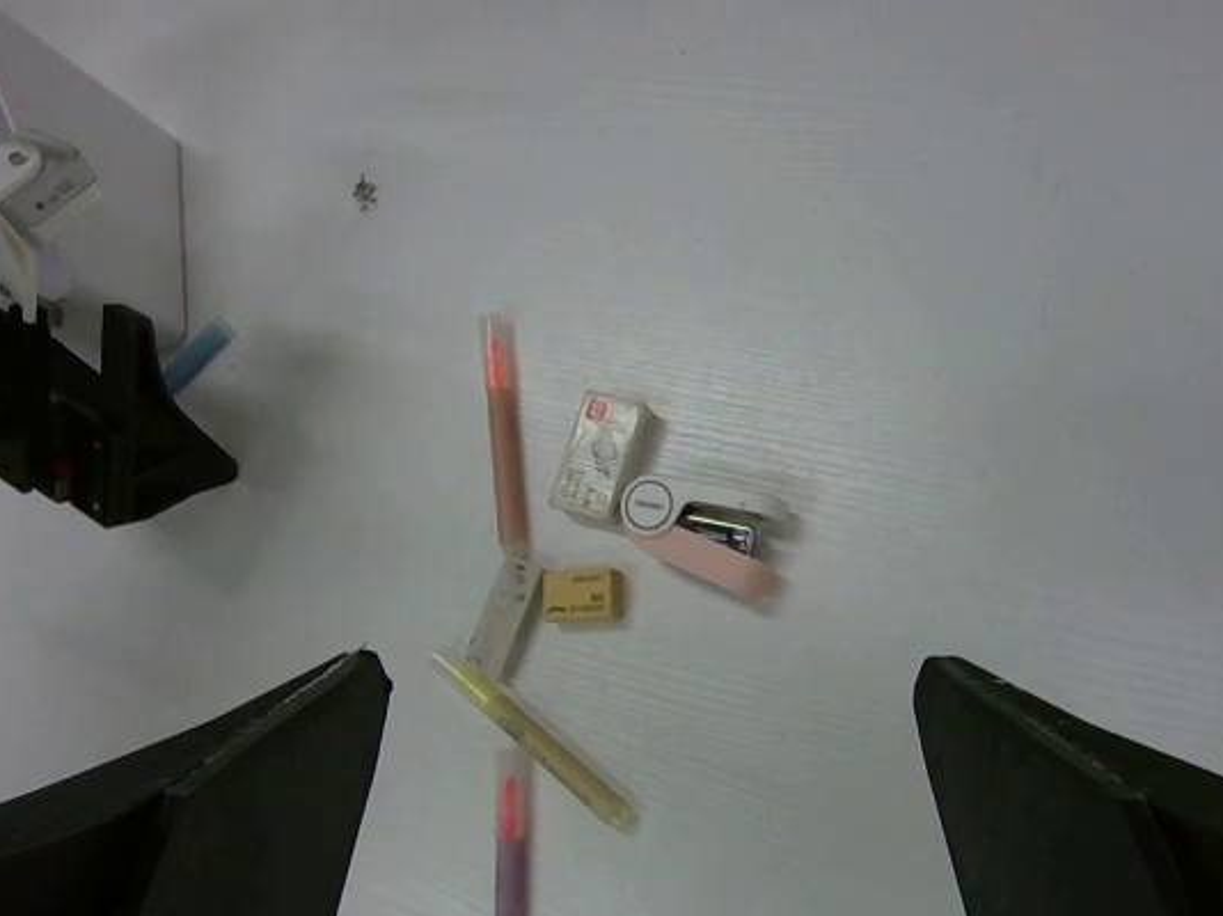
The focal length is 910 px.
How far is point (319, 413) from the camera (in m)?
0.47
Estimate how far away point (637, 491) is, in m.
0.37
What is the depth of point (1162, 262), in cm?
33.8
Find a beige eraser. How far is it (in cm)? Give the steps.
Location: (573, 594)
Opposite edges: (543, 595), (621, 595)
Size in the image = 621 - 543 = 78 px
True size ≈ 3.5 cm
Distance from the camera = focal length * true size / size in the image = 910 * 3.5 / 78 = 40.8 cm
